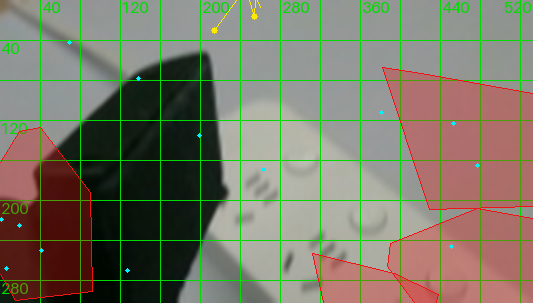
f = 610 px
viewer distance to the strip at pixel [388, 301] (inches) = 9
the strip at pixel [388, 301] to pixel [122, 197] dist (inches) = 6
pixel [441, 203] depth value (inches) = 11
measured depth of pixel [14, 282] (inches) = 3
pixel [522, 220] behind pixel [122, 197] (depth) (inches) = 7
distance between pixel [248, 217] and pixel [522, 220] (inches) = 5
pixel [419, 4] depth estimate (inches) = 15
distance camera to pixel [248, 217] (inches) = 10
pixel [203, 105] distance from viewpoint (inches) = 4
